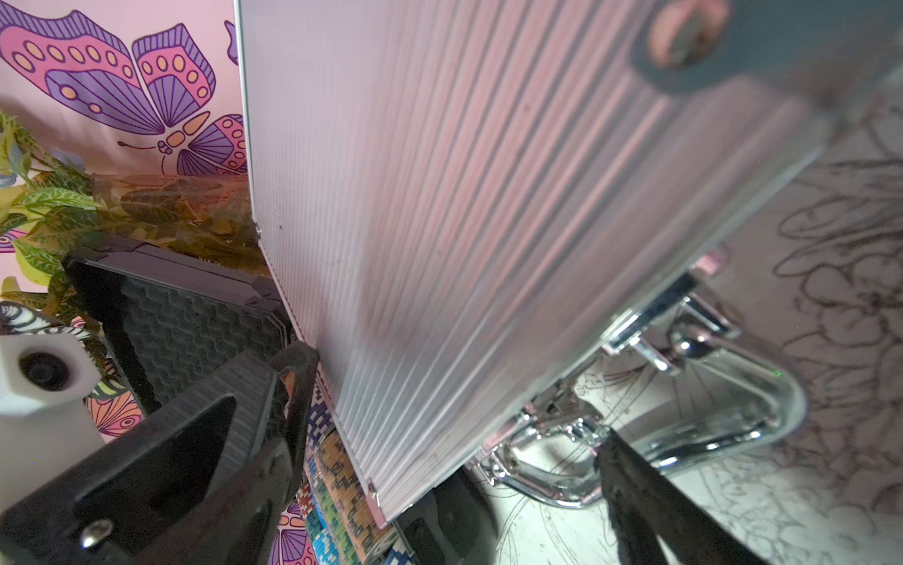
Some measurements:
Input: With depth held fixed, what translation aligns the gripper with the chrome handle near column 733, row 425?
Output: right: 7.6 cm, up: 1.8 cm
